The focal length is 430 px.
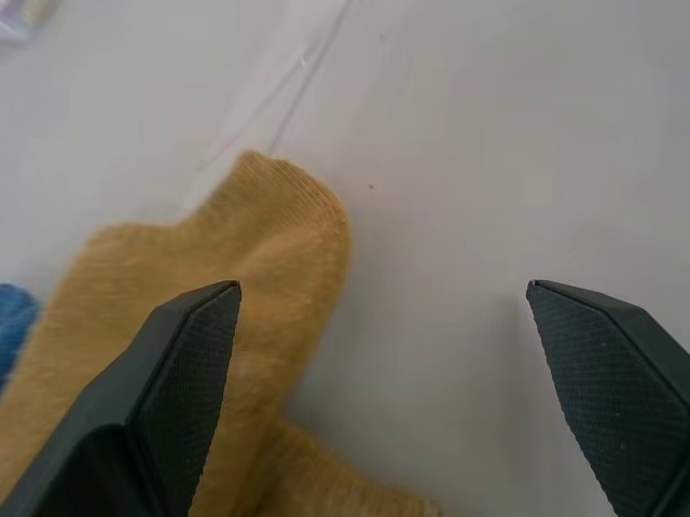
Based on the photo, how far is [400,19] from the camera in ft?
0.55

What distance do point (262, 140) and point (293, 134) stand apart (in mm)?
14

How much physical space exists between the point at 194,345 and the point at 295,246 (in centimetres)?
4.9

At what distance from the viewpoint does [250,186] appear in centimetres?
13.1

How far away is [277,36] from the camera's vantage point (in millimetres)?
190

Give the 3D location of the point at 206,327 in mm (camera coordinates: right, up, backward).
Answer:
(-27, -13, -80)

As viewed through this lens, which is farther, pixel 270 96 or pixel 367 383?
pixel 270 96

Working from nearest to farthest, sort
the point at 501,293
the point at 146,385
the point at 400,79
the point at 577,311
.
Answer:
the point at 146,385 < the point at 577,311 < the point at 501,293 < the point at 400,79

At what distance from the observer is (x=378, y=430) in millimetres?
108

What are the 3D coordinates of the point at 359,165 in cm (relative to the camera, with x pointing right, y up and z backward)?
(0.4, 3.3, -14.6)

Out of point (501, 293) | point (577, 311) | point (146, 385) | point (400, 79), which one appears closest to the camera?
point (146, 385)

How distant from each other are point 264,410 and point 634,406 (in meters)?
0.07

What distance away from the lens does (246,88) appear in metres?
0.18

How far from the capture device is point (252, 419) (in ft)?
0.31

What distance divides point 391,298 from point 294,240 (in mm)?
32

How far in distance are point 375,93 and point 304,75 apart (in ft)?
0.12

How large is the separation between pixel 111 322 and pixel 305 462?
67 mm

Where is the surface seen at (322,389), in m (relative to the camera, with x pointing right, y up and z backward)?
(-0.007, -0.036, -0.117)

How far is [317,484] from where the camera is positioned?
9.2cm

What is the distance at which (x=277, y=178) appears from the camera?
127 millimetres

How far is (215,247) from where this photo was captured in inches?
5.10

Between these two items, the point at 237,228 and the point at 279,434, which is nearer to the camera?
the point at 279,434

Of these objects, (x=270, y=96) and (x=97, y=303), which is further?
(x=270, y=96)
